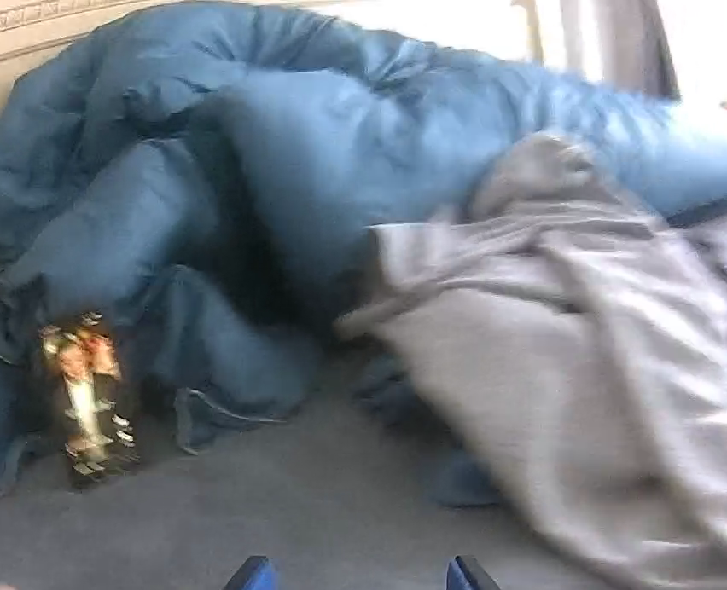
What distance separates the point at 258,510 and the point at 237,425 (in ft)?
0.42

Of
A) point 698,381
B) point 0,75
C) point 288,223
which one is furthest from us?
point 0,75

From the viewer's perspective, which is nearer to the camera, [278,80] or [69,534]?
[69,534]

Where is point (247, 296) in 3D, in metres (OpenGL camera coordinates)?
(-0.116, 0.000, -0.634)

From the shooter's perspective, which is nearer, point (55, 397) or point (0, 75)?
point (55, 397)

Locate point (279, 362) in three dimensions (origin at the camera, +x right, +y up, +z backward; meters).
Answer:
(-0.077, -0.061, -0.577)

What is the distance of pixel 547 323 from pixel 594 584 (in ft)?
0.61

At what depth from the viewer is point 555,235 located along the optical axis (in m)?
0.54

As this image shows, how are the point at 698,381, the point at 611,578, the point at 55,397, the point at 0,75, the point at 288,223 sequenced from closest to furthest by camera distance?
the point at 611,578, the point at 698,381, the point at 55,397, the point at 288,223, the point at 0,75

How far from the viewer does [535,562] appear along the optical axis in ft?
1.07

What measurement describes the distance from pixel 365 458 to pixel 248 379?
0.464ft

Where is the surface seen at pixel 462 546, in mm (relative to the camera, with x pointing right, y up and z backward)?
(58, -146, -349)

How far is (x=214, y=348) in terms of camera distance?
541 mm

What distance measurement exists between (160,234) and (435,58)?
53.4cm

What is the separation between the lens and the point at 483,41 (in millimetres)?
1421

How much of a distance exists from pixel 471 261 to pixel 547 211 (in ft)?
0.42

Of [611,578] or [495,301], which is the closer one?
[611,578]

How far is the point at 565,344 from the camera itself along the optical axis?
41.7cm

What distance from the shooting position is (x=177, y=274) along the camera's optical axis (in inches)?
23.05

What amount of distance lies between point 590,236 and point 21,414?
0.56m

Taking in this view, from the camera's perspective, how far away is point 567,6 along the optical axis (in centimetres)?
166.9

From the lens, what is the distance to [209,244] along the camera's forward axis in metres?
0.62

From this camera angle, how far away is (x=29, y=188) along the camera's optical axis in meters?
0.68
